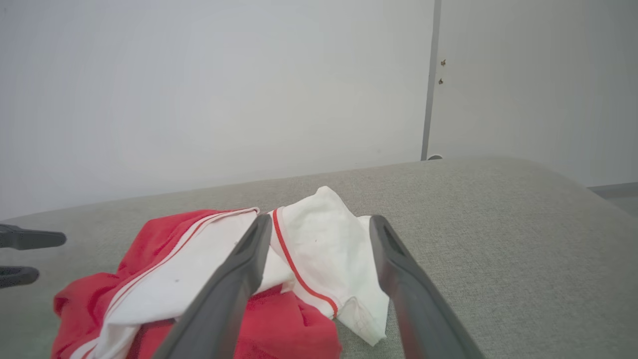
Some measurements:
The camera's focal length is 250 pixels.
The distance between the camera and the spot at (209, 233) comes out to 182 millimeters.
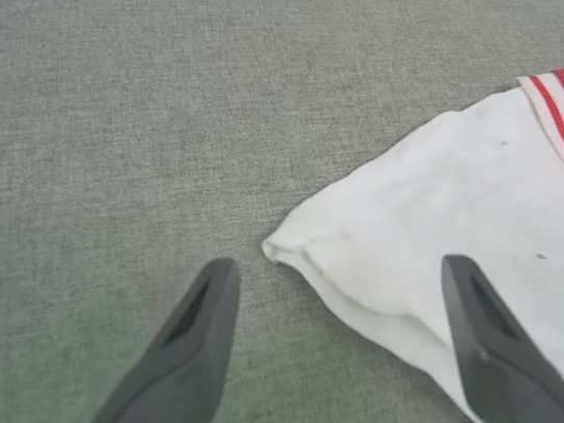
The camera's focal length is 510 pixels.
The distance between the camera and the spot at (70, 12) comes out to 222 millimeters.
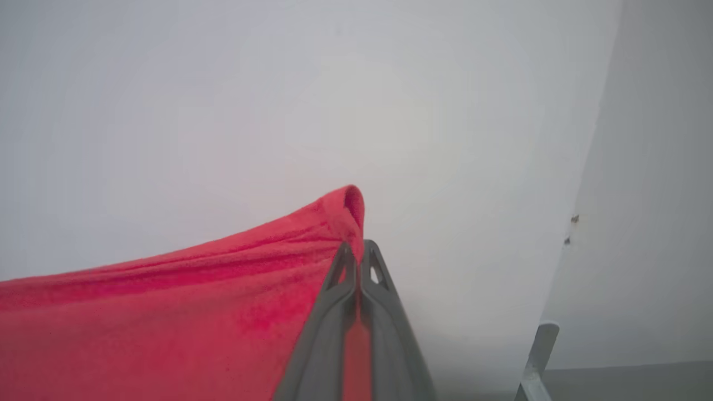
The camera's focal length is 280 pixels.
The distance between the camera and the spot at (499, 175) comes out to 244 millimeters.
